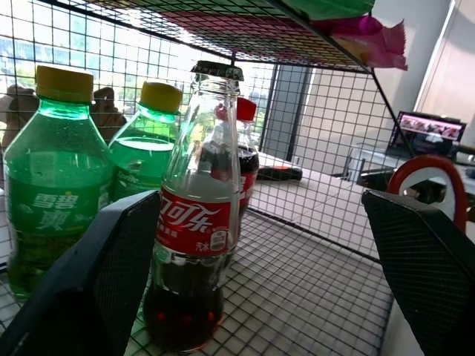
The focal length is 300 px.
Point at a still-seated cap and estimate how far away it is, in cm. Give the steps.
Position in the image: (58, 83)
Edge pixels: (62, 100), (66, 67)
Size in the image = sqrt((66 - 62)**2 + (100 - 67)**2) = 33 px
Actual size ~ 1.8 cm
Distance from the camera = focal length * actual size / size in the image = 300 * 1.8 / 33 = 16.4 cm
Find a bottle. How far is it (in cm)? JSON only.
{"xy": [58, 166], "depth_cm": 16.9}
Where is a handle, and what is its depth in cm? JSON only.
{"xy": [421, 168], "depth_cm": 17.4}
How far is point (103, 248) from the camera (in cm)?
6.2
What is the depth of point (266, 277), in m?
0.29
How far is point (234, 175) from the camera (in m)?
0.18
